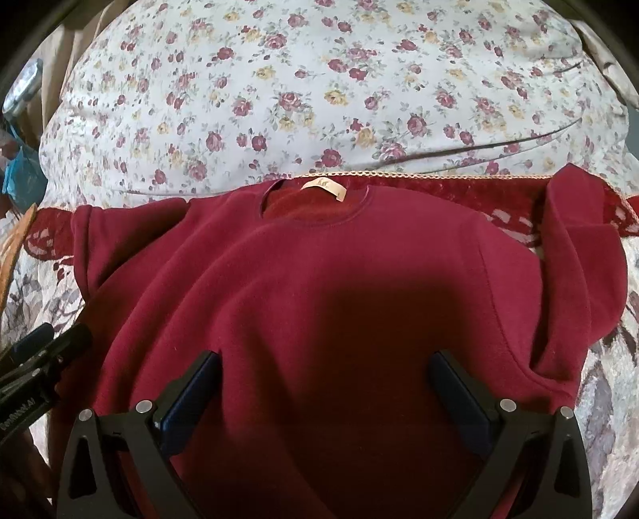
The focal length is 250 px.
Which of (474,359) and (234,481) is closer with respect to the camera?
(234,481)

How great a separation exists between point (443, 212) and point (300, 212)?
0.121 metres

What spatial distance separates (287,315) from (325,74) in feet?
0.946

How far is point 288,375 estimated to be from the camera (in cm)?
10.3

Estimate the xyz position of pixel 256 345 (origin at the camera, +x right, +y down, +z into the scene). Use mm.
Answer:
(-31, 31, 113)

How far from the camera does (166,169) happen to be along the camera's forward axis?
0.962 ft

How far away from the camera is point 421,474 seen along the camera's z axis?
0.219 ft

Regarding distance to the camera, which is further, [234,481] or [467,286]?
[467,286]

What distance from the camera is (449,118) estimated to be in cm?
22.3

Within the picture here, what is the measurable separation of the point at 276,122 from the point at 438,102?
20.5cm

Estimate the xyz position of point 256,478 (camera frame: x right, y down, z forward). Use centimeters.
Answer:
(-2.5, 7.6, 7.0)

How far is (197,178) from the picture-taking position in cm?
30.1

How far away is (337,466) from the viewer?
2.92 inches

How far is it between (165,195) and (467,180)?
1.447ft

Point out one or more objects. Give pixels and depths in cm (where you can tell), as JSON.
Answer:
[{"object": "large floral pillow", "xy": [320, 80], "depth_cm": 22.5}, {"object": "small dark red sweater", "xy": [320, 279]}]

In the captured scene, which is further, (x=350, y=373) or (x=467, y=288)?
(x=467, y=288)

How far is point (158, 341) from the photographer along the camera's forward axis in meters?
0.119

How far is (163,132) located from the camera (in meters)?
0.265
